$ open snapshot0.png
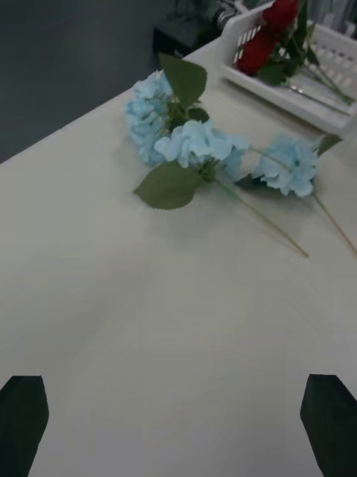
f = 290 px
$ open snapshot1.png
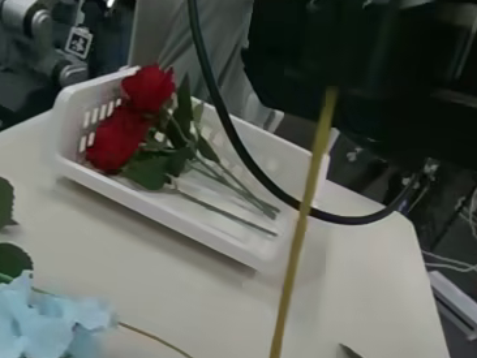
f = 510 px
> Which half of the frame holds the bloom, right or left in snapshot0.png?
right
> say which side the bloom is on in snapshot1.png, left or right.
left
